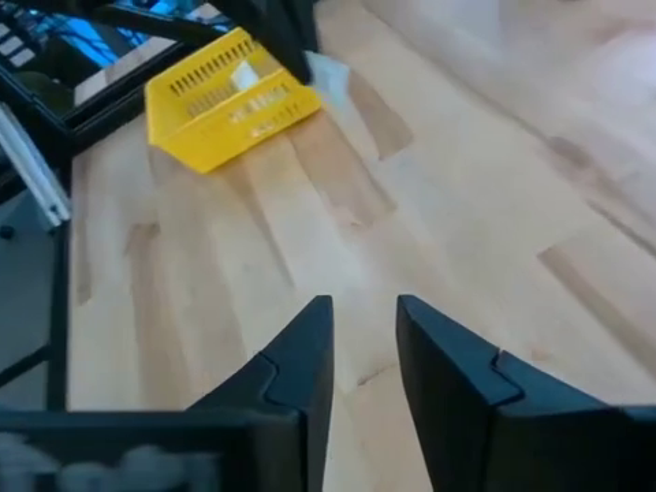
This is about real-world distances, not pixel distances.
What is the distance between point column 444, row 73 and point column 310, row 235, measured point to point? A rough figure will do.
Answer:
175 millimetres or so.
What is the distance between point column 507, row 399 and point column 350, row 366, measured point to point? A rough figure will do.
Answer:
197 millimetres or so.
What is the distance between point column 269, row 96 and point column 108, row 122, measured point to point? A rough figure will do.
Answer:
265 millimetres or so.
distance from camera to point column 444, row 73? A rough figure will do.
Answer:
I'd say 359 millimetres.
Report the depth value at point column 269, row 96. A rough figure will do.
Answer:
I'd say 360 millimetres.
